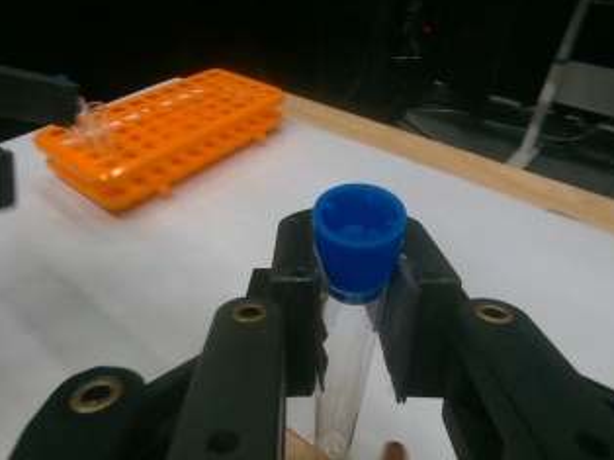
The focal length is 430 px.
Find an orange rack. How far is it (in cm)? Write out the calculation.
Location: (182, 124)
Endpoints: (61, 177), (281, 95)
Apparent size = √((281 - 61)² + (177 - 95)²) = 235 px
Actual size ≈ 24.3 cm
Distance = focal length × actual size / apparent size = 430 × 24.3 / 235 = 44.5 cm
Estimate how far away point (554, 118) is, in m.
1.926
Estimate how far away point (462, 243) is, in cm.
36.7
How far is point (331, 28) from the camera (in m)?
1.506
